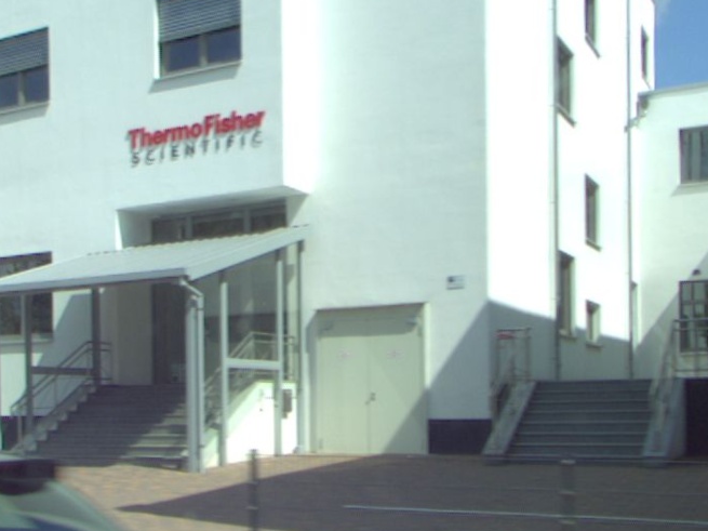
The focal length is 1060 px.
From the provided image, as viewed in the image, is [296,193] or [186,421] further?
[296,193]

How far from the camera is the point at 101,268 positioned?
1804cm

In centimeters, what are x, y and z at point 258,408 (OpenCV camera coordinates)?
(-163, 235, 1832)

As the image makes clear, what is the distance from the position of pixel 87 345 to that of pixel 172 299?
3.11 metres

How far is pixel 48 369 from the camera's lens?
62.2ft

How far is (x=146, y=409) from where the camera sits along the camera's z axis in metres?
18.7

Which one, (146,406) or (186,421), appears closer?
(186,421)

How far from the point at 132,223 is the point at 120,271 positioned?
443cm

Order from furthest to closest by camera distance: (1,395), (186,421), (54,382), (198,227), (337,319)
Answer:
(198,227) → (1,395) → (337,319) → (54,382) → (186,421)

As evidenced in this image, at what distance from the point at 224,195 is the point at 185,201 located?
89 cm

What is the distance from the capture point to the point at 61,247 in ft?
70.3

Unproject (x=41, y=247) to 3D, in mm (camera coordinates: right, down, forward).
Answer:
(-6464, -443, 21637)

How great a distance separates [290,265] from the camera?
20.5 m

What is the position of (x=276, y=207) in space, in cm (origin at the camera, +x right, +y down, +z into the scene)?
(-152, -109, 2096)

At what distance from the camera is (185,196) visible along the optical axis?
2038 cm

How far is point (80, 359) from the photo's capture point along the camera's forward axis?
2086 centimetres

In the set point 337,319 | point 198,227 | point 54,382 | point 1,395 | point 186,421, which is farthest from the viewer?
point 198,227

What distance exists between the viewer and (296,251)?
805 inches

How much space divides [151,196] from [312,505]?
989cm

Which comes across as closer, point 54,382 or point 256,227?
point 54,382

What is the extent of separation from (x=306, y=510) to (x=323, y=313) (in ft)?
27.8

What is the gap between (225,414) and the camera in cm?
1693

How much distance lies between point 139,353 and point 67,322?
1618mm
